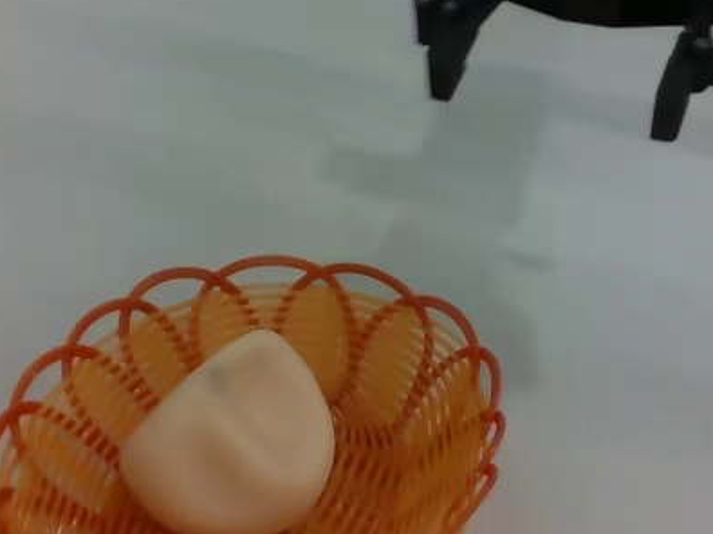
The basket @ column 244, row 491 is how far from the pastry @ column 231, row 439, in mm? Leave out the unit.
16
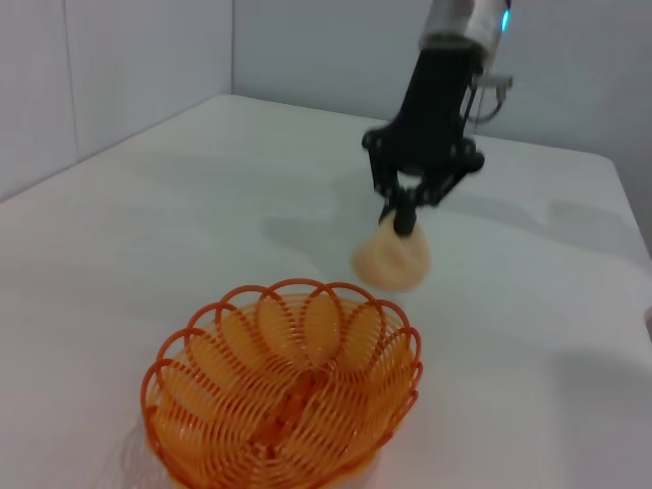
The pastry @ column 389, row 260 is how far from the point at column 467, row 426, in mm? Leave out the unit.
143
